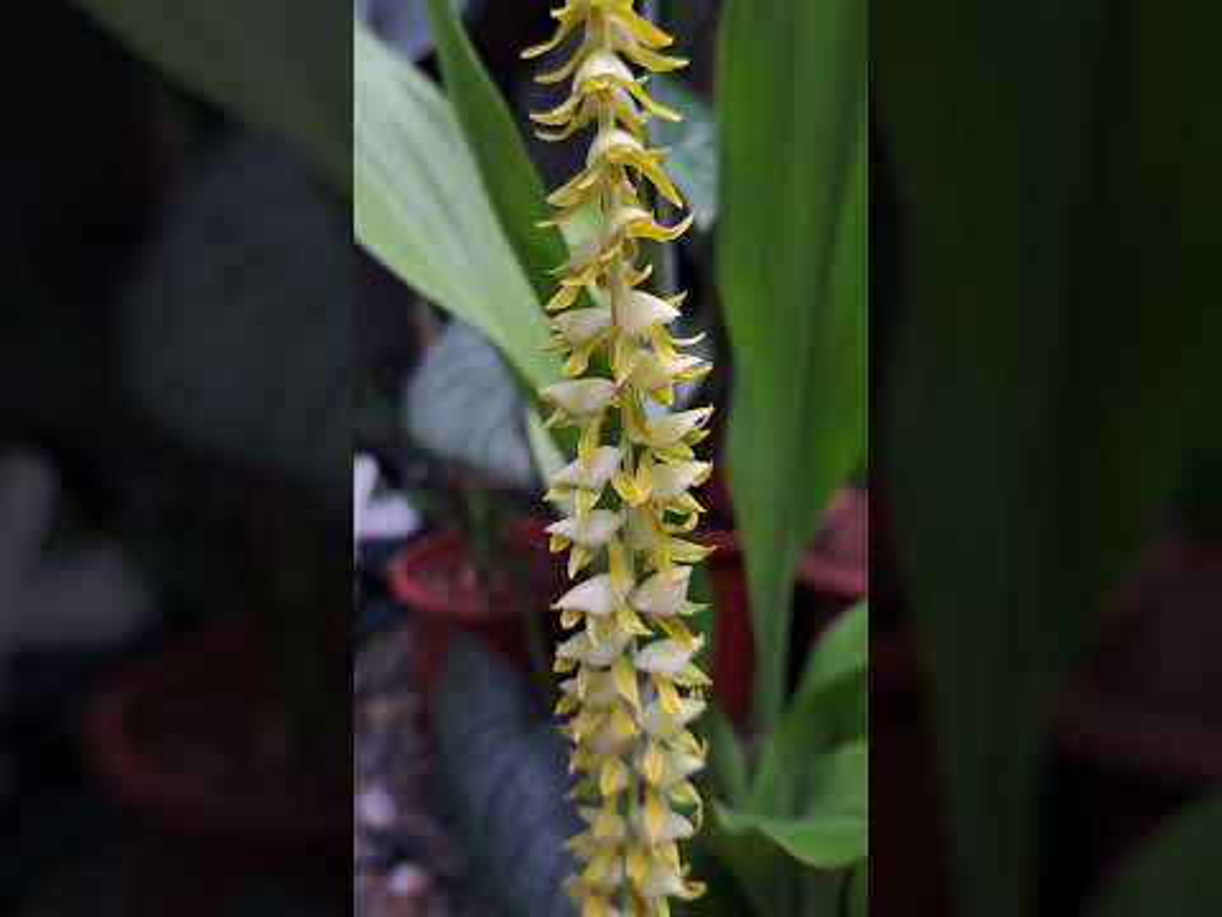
Query: Quick sanity check: the terracotta pot at (472, 599) more than 0.4 m out from the camera? Answer yes or no.
Result: Yes.
Query: Range to point (388, 128)? A rough figure will do.
Result: Measured from the camera, point (388, 128) is 0.77 m away.
Query: how far the terracotta pot at (472, 599) from point (388, 128)
A rough figure will do.
Result: distance from the terracotta pot at (472, 599) to point (388, 128) is roughly 0.20 m
